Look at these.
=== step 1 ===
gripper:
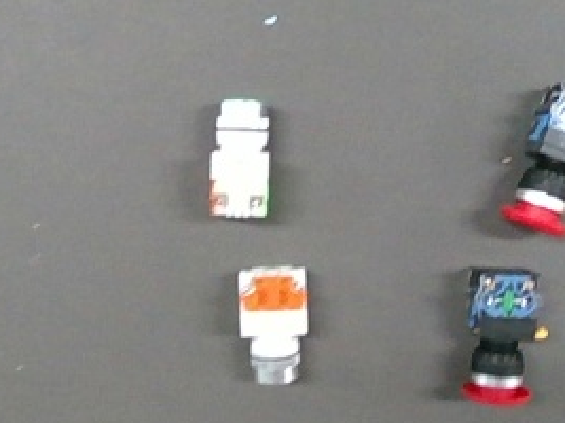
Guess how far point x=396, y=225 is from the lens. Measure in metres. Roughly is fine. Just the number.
0.47
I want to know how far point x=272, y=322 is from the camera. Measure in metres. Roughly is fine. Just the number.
0.45
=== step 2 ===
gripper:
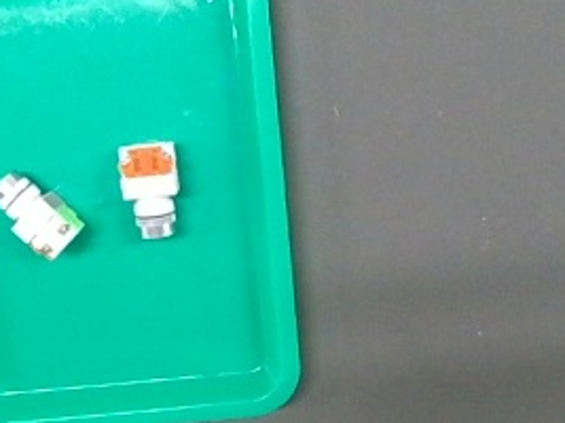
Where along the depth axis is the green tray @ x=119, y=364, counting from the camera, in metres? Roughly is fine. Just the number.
0.60
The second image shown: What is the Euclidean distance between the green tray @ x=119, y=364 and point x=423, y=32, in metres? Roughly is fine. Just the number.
0.32
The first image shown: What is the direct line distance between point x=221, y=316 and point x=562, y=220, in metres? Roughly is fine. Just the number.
0.20
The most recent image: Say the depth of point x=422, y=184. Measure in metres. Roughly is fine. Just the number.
0.59
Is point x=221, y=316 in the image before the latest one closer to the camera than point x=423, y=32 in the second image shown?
yes
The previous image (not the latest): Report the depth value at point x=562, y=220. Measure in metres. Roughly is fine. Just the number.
0.47
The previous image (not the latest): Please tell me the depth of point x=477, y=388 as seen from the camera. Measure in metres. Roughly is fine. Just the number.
0.47
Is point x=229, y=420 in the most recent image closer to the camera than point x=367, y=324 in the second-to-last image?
no
